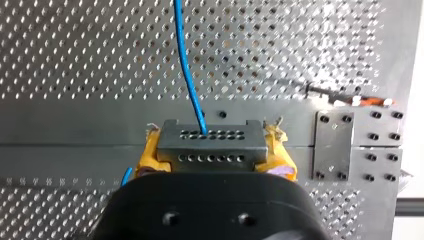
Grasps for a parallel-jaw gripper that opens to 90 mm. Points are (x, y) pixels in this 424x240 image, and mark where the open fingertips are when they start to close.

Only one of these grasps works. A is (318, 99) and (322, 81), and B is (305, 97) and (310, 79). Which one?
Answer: A

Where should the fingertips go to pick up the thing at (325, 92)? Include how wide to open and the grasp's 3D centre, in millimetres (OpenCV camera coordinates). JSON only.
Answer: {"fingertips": [[319, 101], [326, 81]], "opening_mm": 30, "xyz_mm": [154, -52, 424]}

